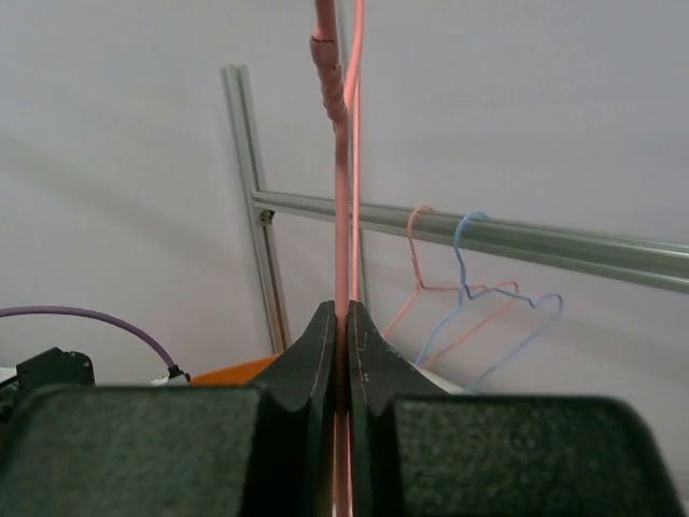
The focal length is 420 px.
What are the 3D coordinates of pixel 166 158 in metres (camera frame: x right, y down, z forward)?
(-0.340, -0.199, 0.791)

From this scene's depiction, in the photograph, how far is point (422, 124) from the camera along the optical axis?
2.773 feet

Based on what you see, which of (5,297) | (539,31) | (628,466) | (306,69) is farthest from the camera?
(306,69)

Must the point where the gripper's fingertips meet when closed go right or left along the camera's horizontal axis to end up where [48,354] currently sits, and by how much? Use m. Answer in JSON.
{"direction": "left", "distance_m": 0.283}

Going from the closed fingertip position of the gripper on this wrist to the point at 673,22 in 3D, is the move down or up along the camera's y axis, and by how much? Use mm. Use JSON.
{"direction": "up", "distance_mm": 311}

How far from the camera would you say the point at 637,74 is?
549 millimetres

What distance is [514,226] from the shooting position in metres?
0.395

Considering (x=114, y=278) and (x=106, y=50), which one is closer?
(x=106, y=50)

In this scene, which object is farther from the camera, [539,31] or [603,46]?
[539,31]

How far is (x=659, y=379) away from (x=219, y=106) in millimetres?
921

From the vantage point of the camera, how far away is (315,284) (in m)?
1.113

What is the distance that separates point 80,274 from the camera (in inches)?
29.20

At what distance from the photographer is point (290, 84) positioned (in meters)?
0.916

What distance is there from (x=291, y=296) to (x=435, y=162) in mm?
481

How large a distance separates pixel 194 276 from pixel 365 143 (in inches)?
19.31

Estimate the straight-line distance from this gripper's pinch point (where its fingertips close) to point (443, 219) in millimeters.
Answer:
337

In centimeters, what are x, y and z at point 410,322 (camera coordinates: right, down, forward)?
(16.8, 15.2, 108.8)

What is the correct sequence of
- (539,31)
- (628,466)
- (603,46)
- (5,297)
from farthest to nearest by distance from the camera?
(5,297) → (539,31) → (603,46) → (628,466)

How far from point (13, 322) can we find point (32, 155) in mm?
282

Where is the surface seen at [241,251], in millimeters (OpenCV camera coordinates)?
(-232, -28, 937)

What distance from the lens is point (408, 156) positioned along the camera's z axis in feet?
2.943

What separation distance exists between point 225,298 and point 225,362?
15.4 cm

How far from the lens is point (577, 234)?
34.9cm

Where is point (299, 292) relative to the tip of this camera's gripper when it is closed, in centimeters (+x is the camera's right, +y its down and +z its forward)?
(-11.6, 5.5, 93.0)

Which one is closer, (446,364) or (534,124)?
(534,124)

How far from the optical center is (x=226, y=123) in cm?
82.9

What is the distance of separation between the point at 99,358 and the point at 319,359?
2.835 ft
